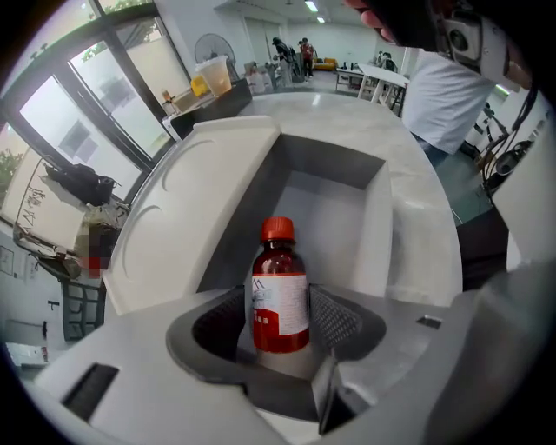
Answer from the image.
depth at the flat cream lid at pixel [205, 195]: 101 millimeters.
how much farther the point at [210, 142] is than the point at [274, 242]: 23 millimeters.
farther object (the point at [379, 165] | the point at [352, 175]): The point at [352, 175].
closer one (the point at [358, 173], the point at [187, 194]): The point at [187, 194].
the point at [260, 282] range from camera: 106 millimeters.
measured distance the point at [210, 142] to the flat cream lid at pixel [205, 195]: 81 millimeters.
